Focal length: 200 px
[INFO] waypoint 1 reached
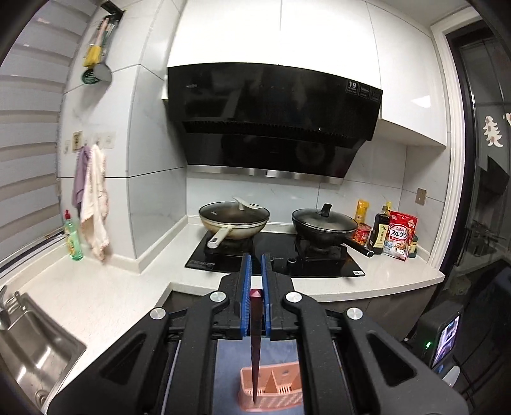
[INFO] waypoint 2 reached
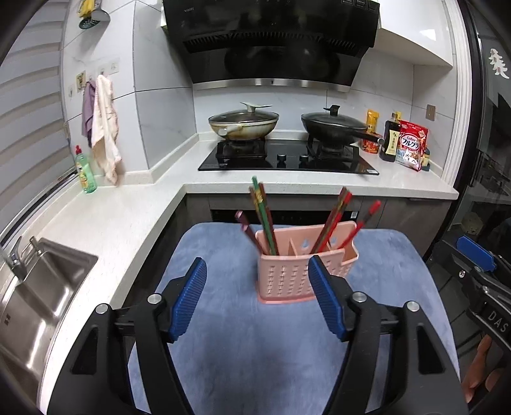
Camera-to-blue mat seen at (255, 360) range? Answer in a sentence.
From where the picture was taken, the blue mat seen at (255, 360) is about 26.0 cm away.
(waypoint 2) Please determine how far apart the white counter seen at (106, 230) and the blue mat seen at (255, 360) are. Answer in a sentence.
The straight-line distance between the white counter seen at (106, 230) and the blue mat seen at (255, 360) is 52.0 cm.
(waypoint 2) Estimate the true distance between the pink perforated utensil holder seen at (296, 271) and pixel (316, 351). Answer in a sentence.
The vector from the pink perforated utensil holder seen at (296, 271) to pixel (316, 351) has a length of 16.3 cm.
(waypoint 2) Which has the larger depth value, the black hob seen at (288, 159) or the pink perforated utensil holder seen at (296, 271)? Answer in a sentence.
Between the black hob seen at (288, 159) and the pink perforated utensil holder seen at (296, 271), the object deeper in the scene is the black hob.
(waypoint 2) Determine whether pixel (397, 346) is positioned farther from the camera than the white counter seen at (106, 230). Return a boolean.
False
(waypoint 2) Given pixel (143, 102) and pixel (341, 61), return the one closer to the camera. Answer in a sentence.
Weighing pixel (143, 102) against pixel (341, 61) for camera distance, the nearer is pixel (143, 102).
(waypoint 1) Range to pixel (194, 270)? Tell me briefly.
The image puts pixel (194, 270) at a depth of 71.1 cm.
